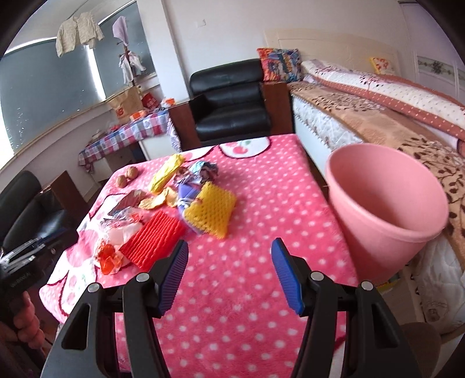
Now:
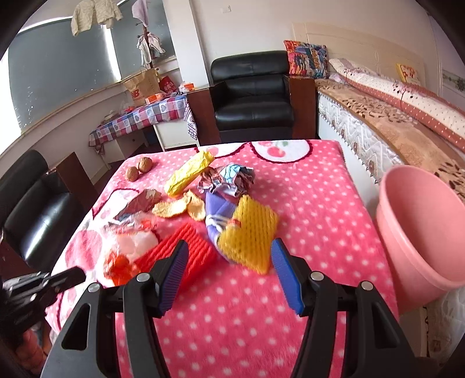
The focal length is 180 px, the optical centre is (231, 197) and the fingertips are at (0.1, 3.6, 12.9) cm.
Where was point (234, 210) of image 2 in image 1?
[198, 193]
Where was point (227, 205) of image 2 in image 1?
[193, 190]
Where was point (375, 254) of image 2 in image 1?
[321, 216]
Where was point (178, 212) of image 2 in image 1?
[158, 204]
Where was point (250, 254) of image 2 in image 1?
[210, 222]
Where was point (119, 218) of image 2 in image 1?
[112, 214]
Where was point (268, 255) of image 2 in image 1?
[225, 224]
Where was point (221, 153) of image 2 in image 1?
[195, 156]
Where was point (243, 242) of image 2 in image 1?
[203, 214]
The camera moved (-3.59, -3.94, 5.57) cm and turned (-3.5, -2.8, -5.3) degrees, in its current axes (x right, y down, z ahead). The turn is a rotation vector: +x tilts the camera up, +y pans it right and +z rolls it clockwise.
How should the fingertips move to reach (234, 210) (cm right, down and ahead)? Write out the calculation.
In image 1: (198, 193)
Lens distortion: small
With the camera's turn undone = (198, 193) rotated by (3.5, 2.8, 5.3) degrees = (208, 179)
Disparity in y = 179 - 210 = -31 px
Pixels from centre = 179 - 197 = -18 px
Depth = (focal length · move down - pixels from centre · move ahead) / disparity = (180 · (-3.94) - (-18) · 5.57) / (-31) = (-709.2 - (-100.26)) / (-31) = -608.94 / (-31) = 19.6 cm
Right of the camera = (x - centre x) · depth / focal length = (234 - 231) · 19.6 / 180 = 0.3 cm
Down from the camera = (y - centre y) · depth / focal length = (210 - 197) · 19.6 / 180 = 1.4 cm
From the fingertips = (right, down, depth) - fingertips = (0.3, 1.4, 19.6) - (0.1, 3.6, 12.9) = (0.2, -2.2, 6.7) cm
Between the fingers? no
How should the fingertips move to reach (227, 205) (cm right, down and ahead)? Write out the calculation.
In image 1: (193, 190)
Lens distortion: small
With the camera's turn undone = (193, 190) rotated by (3.5, 2.8, 5.3) degrees = (203, 176)
Disparity in y = 176 - 205 = -29 px
Pixels from centre = 176 - 197 = -21 px
Depth = (focal length · move down - pixels from centre · move ahead) / disparity = (180 · (-3.94) - (-21) · 5.57) / (-29) = (-709.2 - (-116.97)) / (-29) = -592.23 / (-29) = 20.4 cm
Right of the camera = (x - centre x) · depth / focal length = (227 - 231) · 20.4 / 180 = -0.5 cm
Down from the camera = (y - centre y) · depth / focal length = (205 - 197) · 20.4 / 180 = 0.9 cm
From the fingertips = (right, down, depth) - fingertips = (-0.5, 0.9, 20.4) - (0.1, 3.6, 12.9) = (-0.6, -2.7, 7.5) cm
Between the fingers? no
